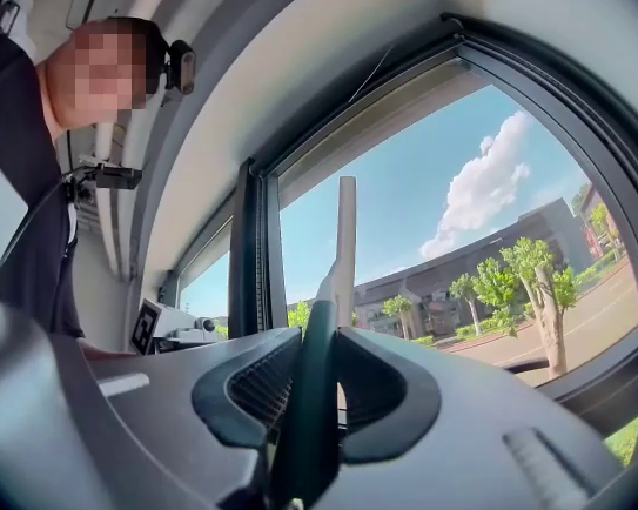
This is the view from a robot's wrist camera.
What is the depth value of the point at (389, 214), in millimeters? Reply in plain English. The z-distance from the camera to the point at (389, 214) is 440 mm.
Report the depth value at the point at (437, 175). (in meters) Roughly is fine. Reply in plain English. The camera sees the point at (437, 175) at a depth of 0.36 m.
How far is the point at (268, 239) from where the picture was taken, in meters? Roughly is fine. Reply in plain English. The point at (268, 239) is at a depth of 0.50 m.
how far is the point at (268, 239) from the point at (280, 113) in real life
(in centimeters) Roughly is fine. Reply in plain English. In the real scene, the point at (280, 113) and the point at (268, 239) are separated by 42 cm, point to point.
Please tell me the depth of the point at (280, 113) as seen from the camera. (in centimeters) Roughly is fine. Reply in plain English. The point at (280, 113) appears at a camera distance of 48 cm.
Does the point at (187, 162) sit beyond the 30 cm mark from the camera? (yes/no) yes
